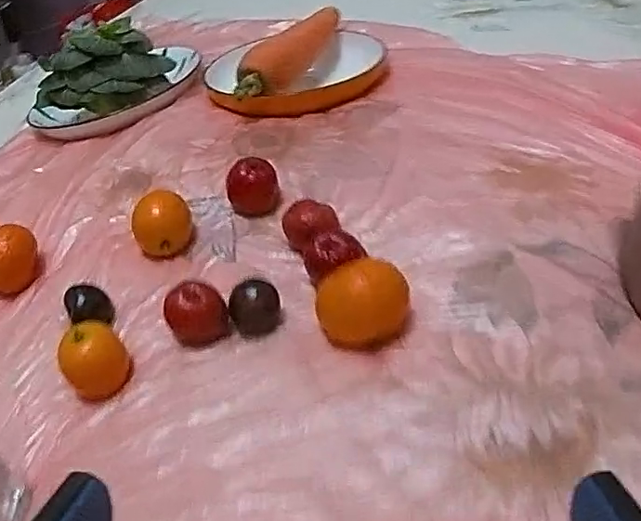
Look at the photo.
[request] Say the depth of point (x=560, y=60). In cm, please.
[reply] 48.1 centimetres
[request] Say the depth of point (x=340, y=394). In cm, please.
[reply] 24.3 centimetres
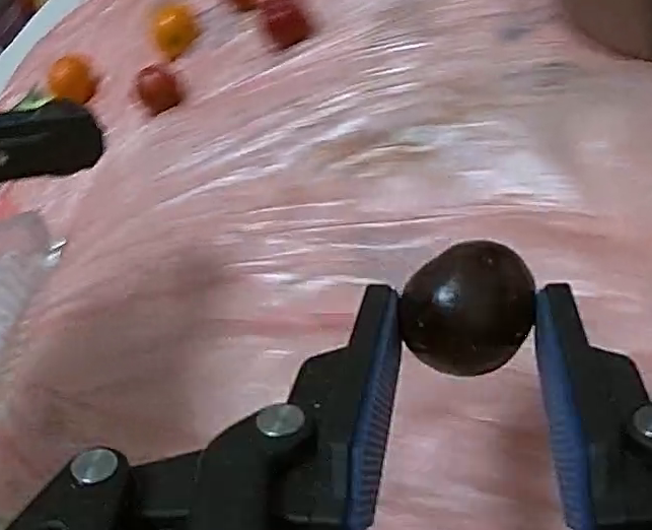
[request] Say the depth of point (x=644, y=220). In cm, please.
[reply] 19.0 centimetres
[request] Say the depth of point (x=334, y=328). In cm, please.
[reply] 22.0 centimetres
